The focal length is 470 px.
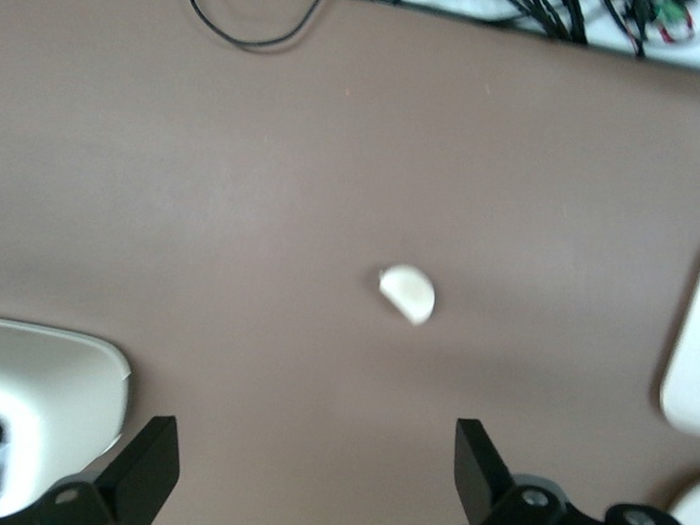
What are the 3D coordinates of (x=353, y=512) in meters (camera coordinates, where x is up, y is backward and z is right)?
(-0.292, -0.546, 0.004)

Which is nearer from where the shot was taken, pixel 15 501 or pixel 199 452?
pixel 15 501

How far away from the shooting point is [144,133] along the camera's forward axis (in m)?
0.523

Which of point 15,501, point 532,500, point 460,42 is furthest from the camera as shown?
point 460,42

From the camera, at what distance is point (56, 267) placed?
20.82 inches

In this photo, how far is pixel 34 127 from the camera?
1.710ft

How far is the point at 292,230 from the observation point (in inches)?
20.88

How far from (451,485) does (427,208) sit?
0.322 meters

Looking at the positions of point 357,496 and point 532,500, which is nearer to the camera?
point 532,500

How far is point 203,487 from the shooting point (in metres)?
0.542

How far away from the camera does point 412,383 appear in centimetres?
54.0

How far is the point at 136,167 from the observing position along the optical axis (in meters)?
0.525

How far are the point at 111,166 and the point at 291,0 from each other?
27.1cm

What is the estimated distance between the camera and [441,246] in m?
0.534

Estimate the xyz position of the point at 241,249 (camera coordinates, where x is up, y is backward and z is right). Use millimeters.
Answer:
(15, -530, -122)

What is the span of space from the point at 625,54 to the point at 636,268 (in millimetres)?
240

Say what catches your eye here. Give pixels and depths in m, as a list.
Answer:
- bun (407, 295): 0.509 m

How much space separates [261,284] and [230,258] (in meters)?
0.045
